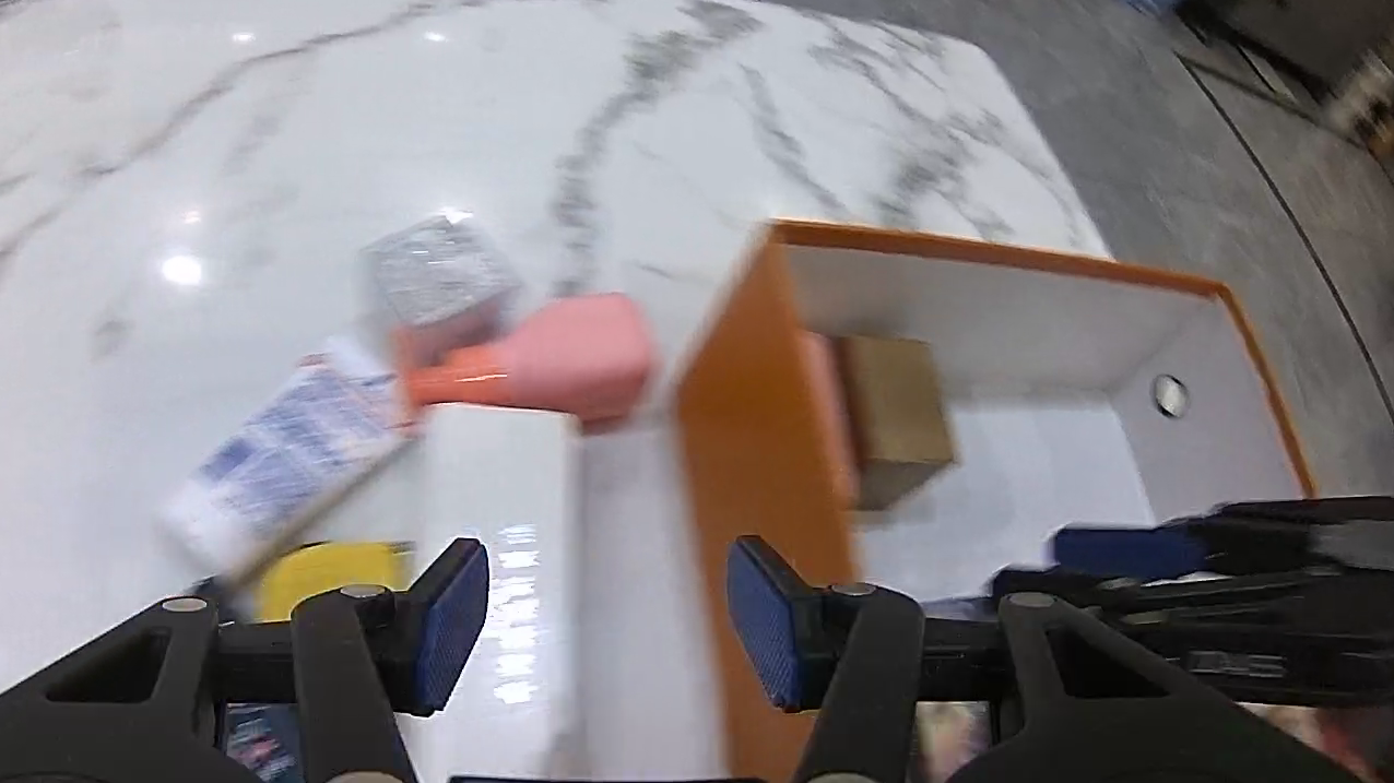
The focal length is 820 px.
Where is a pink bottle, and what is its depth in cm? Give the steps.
Location: (581, 355)
Edges: (404, 385), (652, 350)
Apparent span = √((652 − 404)² + (385 − 350)²) = 250 px
Real span ≈ 9.7 cm
Distance from the camera = focal length × real span ÷ apparent span = 820 × 9.7 ÷ 250 = 31.8 cm
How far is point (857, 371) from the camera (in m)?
0.315
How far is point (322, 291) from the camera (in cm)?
34.8
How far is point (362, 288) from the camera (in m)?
0.354
